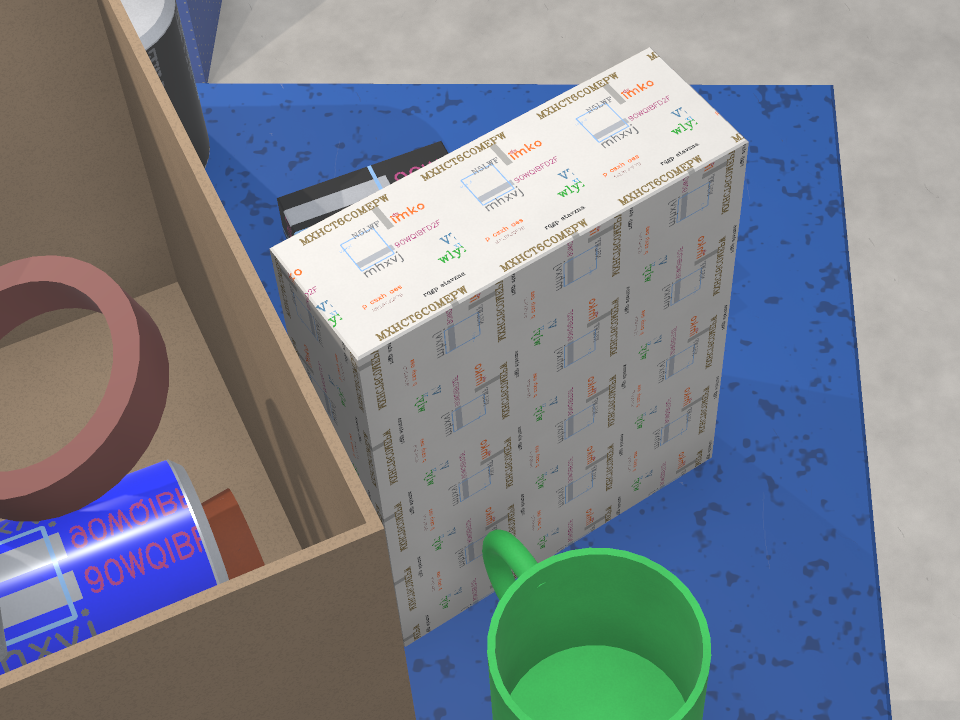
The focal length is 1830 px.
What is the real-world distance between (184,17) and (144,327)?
146.2 cm

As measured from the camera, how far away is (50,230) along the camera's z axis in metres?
0.83

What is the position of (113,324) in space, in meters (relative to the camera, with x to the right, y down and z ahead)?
(-0.133, -0.013, 0.667)

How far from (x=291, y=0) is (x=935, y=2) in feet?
2.55

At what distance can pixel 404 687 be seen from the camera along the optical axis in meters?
0.65

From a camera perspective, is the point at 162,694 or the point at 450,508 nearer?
the point at 162,694

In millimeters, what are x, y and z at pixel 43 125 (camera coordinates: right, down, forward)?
(-187, -100, 784)

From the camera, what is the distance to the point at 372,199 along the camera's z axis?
0.65 metres

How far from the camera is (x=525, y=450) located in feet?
2.37

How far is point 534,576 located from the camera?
70.9cm

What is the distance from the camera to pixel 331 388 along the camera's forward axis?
0.66 m

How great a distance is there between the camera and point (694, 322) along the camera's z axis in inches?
28.72

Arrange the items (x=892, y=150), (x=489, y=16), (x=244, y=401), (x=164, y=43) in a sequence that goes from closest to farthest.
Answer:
1. (x=244, y=401)
2. (x=164, y=43)
3. (x=892, y=150)
4. (x=489, y=16)

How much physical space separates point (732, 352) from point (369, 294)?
0.29 metres

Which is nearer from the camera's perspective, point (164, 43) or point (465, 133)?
point (164, 43)

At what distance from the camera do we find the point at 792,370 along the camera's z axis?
2.812 ft

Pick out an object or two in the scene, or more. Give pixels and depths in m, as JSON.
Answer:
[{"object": "box", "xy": [526, 326], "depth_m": 0.657}]

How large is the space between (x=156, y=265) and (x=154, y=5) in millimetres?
123
